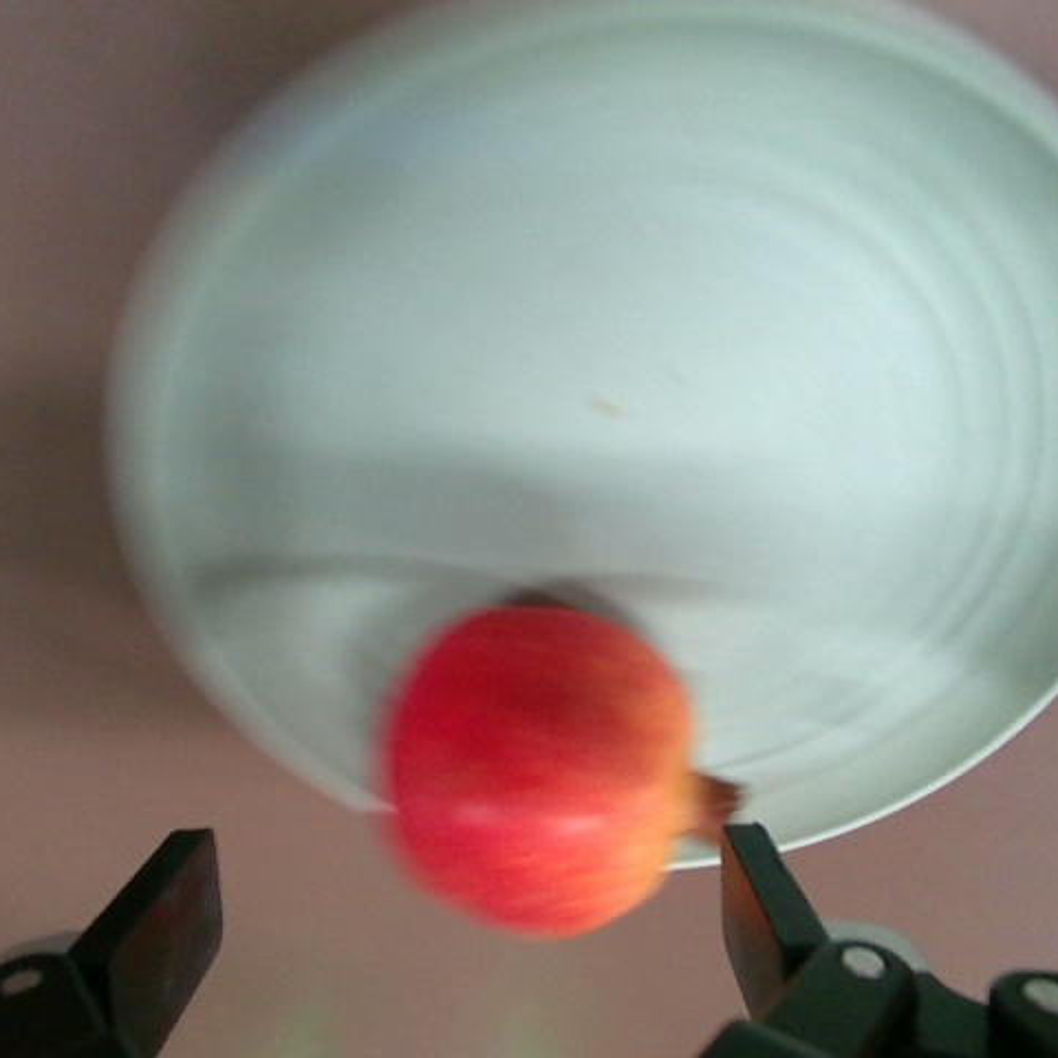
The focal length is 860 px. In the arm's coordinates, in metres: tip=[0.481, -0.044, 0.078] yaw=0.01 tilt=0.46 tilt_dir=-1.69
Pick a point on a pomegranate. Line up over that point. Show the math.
Pomegranate: pixel (532, 768)
Going straight down, the gripper lands at: (480, 772)
Offset right in the picture ~ 0.011 m
Offset up in the picture ~ 0.001 m
Picture right, in the arm's axes = (cos(yaw), sin(yaw)) = (cos(0.01), sin(0.01)) = (1.000, 0.010)
Picture up, in the arm's axes = (-sin(yaw), cos(yaw)) = (-0.010, 1.000)
Move = offset right * picture right + offset up * picture up = 0.011 * (1.000, 0.010) + 0.001 * (-0.010, 1.000) = (0.011, 0.001) m
New position = tip + move = (0.481, -0.044) + (0.011, 0.001) = (0.492, -0.043) m
Distance to move = sqrt(0.011**2 + 0.001**2) = 0.011 m
Lined up to begin with (within 0.02 m)? 0.011 < 0.02, so yes
